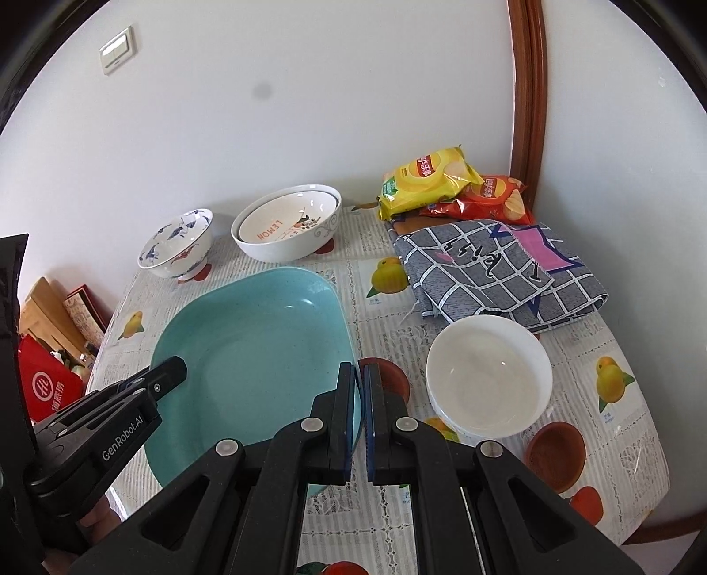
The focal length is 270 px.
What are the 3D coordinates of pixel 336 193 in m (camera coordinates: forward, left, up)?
(0.447, 0.038, 0.187)

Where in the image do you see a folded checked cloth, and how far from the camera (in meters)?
(494, 270), 0.330 meters

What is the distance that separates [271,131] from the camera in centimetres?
42.6

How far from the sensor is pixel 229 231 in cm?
55.3

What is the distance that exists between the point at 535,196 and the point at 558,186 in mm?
87

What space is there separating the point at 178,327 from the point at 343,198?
1.528ft

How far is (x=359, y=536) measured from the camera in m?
0.18

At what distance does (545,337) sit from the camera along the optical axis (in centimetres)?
28.1

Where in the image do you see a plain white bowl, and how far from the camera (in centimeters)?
(488, 376), 25.9 centimeters

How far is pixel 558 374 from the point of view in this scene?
246 millimetres

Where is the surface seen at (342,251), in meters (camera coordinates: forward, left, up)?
(0.440, 0.027, 0.081)

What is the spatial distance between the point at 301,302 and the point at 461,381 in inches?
7.23

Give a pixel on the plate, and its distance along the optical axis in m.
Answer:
(251, 349), 0.163 m

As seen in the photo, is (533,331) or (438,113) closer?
(533,331)

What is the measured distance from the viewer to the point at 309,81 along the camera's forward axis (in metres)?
0.37

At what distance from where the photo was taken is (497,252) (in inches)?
13.45

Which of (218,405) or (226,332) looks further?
(226,332)

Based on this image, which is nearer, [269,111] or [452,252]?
[452,252]

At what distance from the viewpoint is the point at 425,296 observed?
1.052ft

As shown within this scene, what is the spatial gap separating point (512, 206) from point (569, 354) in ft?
0.82
